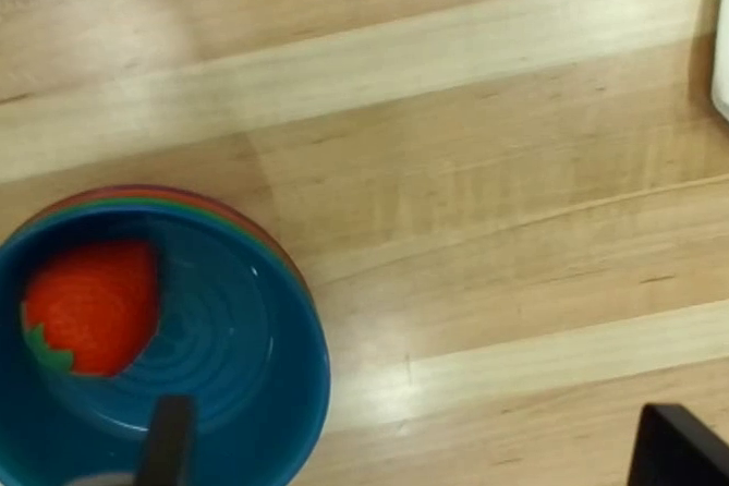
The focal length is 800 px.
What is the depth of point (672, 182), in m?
0.30
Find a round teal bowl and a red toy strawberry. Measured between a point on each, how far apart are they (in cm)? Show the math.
Round teal bowl: at (51, 424), depth: about 30.2 cm
Red toy strawberry: at (90, 307), depth: about 25.7 cm
Gap across the image: about 4.9 cm
Depth gap = 30.2 - 25.7 = 4.5 cm
Distance = sqrt(gap across the image^2 + depth gap^2) = sqrt(4.9^2 + 4.5^2) = 6.7 cm
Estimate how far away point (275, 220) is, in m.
0.30
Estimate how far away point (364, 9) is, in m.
0.28
